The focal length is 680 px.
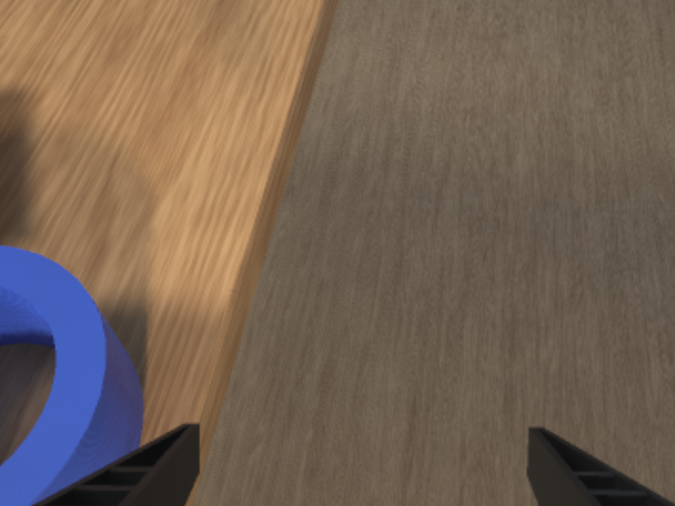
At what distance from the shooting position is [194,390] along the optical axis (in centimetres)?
26.9

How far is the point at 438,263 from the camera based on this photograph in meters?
1.274

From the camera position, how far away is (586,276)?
125.0 cm

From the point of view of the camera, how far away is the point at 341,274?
49.84 inches

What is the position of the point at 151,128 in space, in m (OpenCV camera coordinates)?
(-0.093, -0.063, 0.345)

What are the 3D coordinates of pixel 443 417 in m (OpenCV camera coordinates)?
(0.176, 0.268, 1.113)

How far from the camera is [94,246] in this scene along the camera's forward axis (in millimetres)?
306

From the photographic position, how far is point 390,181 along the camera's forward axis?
1384mm

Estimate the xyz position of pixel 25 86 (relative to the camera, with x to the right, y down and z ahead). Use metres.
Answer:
(-0.162, -0.087, 0.362)

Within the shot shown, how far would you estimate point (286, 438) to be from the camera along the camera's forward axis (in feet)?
3.621

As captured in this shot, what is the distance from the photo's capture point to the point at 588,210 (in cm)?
133.4

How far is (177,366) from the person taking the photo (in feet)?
0.900
